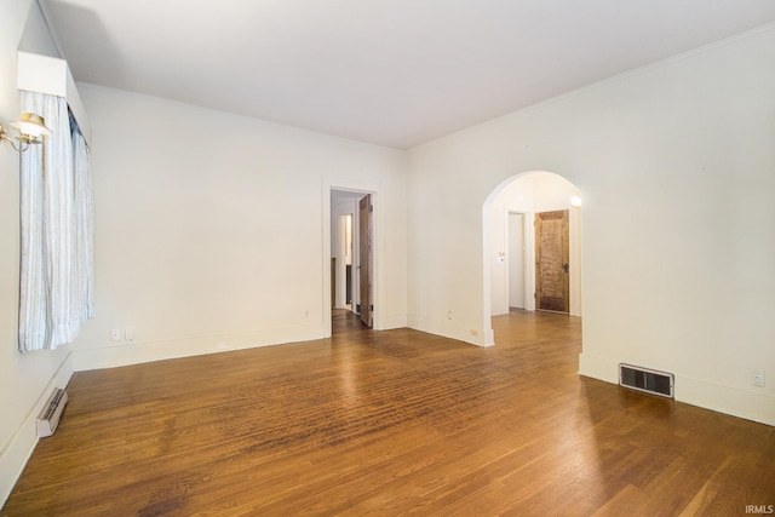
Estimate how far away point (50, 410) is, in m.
2.51
